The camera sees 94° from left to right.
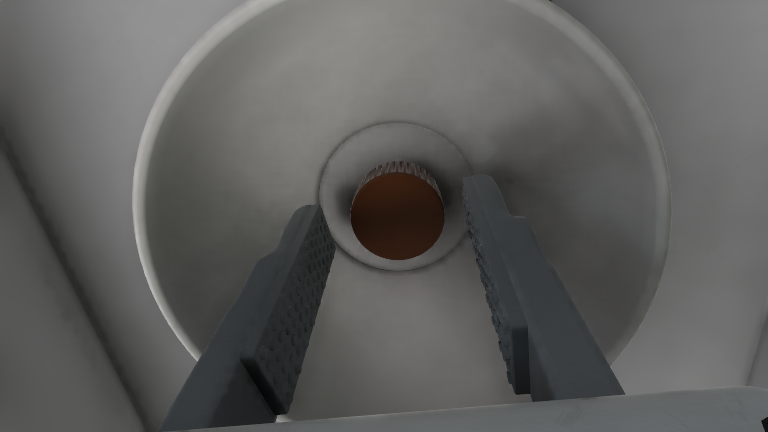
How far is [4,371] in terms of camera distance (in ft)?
0.522

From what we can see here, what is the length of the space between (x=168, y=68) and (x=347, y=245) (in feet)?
0.352

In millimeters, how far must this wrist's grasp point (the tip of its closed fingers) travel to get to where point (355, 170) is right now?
24

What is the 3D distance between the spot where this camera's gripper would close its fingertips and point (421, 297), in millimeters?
48

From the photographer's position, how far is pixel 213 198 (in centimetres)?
12.6

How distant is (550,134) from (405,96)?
0.052 meters

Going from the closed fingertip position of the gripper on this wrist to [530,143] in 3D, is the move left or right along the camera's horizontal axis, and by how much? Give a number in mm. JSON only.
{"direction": "right", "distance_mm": 47}

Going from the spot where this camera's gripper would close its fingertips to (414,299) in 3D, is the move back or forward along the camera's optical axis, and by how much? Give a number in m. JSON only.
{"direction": "forward", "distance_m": 0.019}

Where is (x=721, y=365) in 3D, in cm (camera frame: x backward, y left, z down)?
(-19.0, -17.9, 7.9)

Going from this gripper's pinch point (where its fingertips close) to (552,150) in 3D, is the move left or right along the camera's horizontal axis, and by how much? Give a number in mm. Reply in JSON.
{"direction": "right", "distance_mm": 52}

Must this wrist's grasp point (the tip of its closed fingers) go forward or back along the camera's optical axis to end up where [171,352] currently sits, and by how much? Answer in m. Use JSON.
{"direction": "forward", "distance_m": 0.062}

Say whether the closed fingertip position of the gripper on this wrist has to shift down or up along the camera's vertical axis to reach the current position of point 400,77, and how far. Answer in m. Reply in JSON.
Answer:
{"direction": "up", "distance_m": 0.044}

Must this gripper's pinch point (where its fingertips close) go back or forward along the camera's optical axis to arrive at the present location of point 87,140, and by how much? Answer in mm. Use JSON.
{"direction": "forward", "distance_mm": 19}

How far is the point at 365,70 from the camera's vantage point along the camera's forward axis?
0.122 m

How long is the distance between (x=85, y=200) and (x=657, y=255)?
9.23 inches

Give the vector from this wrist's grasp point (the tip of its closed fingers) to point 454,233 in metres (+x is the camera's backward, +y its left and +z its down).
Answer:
(-0.017, -0.027, 0.013)

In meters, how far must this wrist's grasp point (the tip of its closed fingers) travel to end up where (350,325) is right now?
0.058

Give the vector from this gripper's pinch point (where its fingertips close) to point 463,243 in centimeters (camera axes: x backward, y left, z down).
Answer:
(-1.5, -3.1, 1.7)

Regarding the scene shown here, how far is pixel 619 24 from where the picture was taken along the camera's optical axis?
0.448 ft

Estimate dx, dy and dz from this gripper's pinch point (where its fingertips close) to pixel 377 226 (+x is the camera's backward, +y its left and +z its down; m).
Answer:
(0.004, 0.007, 0.009)
